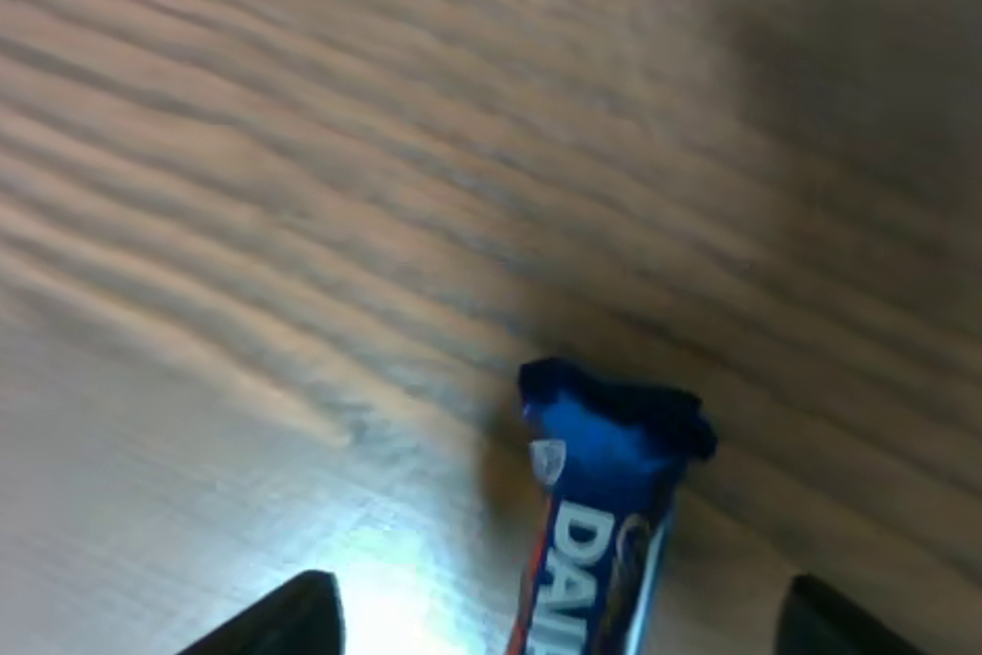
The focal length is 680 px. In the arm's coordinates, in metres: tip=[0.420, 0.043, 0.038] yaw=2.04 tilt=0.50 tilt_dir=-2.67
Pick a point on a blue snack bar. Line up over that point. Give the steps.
Blue snack bar: pixel (621, 433)
Going straight down, the gripper lands at: (549, 577)
Error right in the image ≈ 0.012 m
Error up in the image ≈ 0.024 m
Image right, in the arm's axes = (cos(yaw), sin(yaw)) = (cos(2.04), sin(2.04)) = (-0.452, 0.892)
Image up, in the arm's axes = (-sin(yaw), cos(yaw)) = (-0.892, -0.452)
Move = error right · image right + error up · image up = 0.012 · (-0.452, 0.892) + 0.024 · (-0.892, -0.452) = (-0.027, 0.000) m
New position = tip + move = (0.420, 0.043) + (-0.027, 0.000) = (0.393, 0.043) m
Distance to move = √((-0.027)² + 0.000²) = 0.027 m
Lined up already (within 0.02 m)? 0.027 ≥ 0.02, so no
